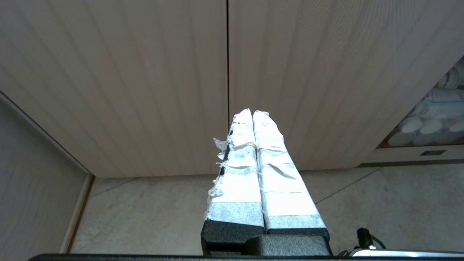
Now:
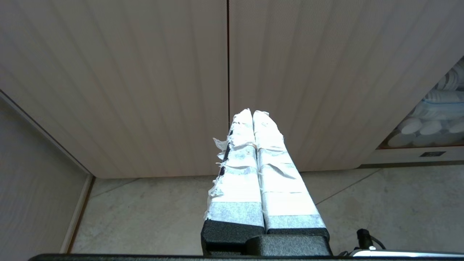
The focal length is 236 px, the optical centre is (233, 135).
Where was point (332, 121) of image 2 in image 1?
[332, 121]
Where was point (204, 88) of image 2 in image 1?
[204, 88]
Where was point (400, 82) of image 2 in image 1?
[400, 81]
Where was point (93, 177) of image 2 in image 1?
[93, 177]
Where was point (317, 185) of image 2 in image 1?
[317, 184]
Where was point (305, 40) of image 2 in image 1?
[305, 39]
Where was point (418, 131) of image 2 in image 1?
[418, 130]
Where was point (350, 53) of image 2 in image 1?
[350, 52]
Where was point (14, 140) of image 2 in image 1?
[12, 140]
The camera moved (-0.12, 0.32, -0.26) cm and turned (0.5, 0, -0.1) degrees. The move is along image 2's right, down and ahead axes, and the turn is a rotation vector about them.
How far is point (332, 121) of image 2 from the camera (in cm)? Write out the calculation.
Same point in image 1: (332, 121)
Lens distortion: small
Without the rotation = (332, 121) rotated by (-0.5, 0, 0.1) degrees = (332, 123)
Shift in y = 123 - 121 = 2 px, too small to triangulate
Depth ≈ 56.1 cm
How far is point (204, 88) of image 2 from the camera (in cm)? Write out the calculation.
Same point in image 1: (204, 88)
Lens distortion: small
Without the rotation = (204, 88) rotated by (-0.5, 0, 0.1) degrees = (204, 90)
Shift in y = 90 - 88 = 2 px, too small to triangulate
Depth ≈ 44.7 cm
